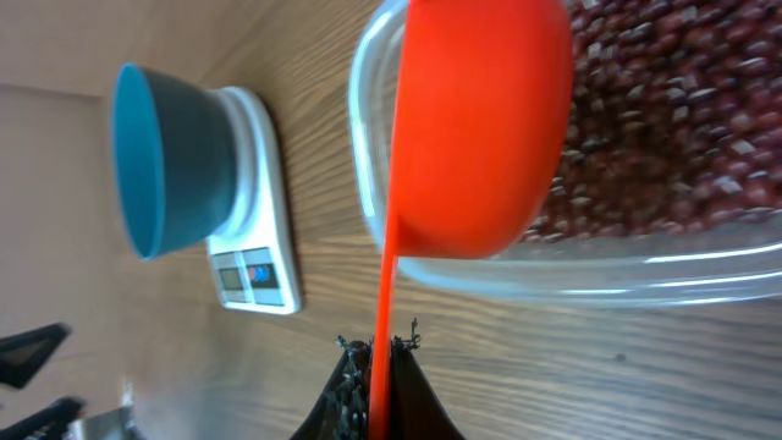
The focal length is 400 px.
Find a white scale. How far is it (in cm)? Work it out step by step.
Pixel: (248, 245)
Opposite edges: (226, 88), (260, 312)
Apparent size = sqrt((260 - 226)**2 + (312 - 88)**2) = 227 px
Real size ~ 21.1 cm
Depth = focal length * real size / apparent size = 400 * 21.1 / 227 = 37.2 cm
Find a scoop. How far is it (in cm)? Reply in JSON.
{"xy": [484, 87], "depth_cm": 8.5}
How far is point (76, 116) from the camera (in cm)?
93.9
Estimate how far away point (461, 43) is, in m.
0.085
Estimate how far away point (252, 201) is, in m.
0.348
